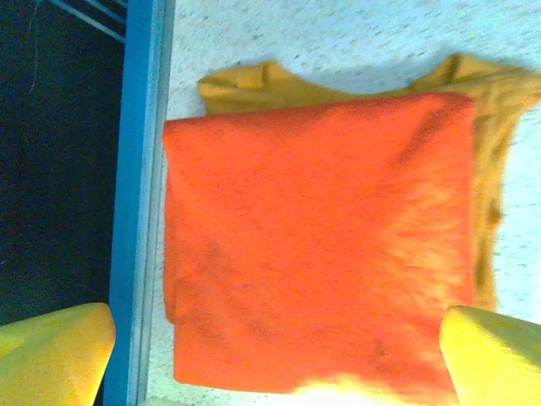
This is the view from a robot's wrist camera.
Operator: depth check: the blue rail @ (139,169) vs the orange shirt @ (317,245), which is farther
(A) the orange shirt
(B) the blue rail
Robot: B
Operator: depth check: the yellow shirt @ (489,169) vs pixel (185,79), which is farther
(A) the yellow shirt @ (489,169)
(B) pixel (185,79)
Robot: B
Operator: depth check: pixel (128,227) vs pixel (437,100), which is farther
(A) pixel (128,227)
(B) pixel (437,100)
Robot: A
